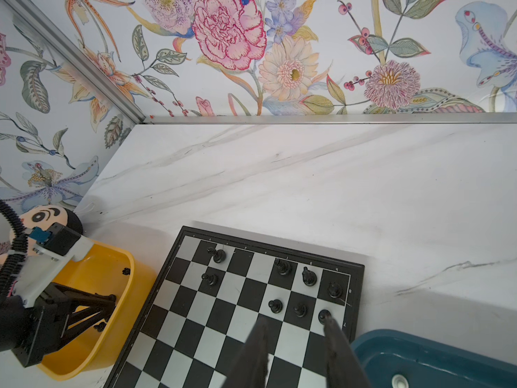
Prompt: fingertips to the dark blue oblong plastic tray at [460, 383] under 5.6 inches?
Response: nope

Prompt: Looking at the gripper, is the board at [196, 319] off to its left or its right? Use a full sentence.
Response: Compared with the jaws, the board at [196, 319] is off to the left.

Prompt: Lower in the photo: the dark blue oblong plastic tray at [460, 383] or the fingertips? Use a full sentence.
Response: In the photo, the dark blue oblong plastic tray at [460, 383] appears lower than the fingertips.

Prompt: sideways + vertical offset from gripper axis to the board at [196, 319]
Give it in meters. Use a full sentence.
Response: The alignment correction needed for the board at [196, 319] in the end effector's frame is 0.133 meters left and 0.204 meters down.

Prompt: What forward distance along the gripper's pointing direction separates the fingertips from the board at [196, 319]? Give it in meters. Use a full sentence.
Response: Measured along the approach axis, the fingertips are short of the board at [196, 319] by 0.161 meters.

